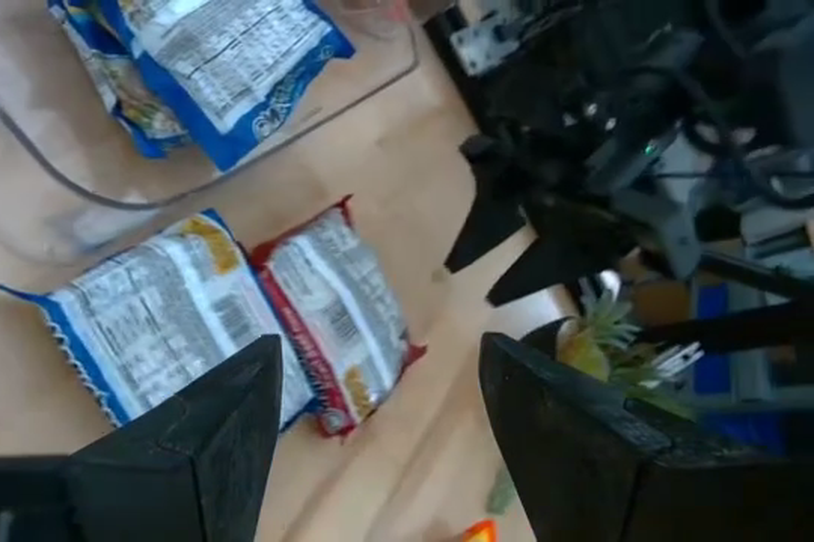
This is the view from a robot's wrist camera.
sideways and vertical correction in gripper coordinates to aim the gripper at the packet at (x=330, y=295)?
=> It's 0.015 m to the left and 0.057 m down in the gripper's frame.
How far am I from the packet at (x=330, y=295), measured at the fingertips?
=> I'd put it at 0.187 m.
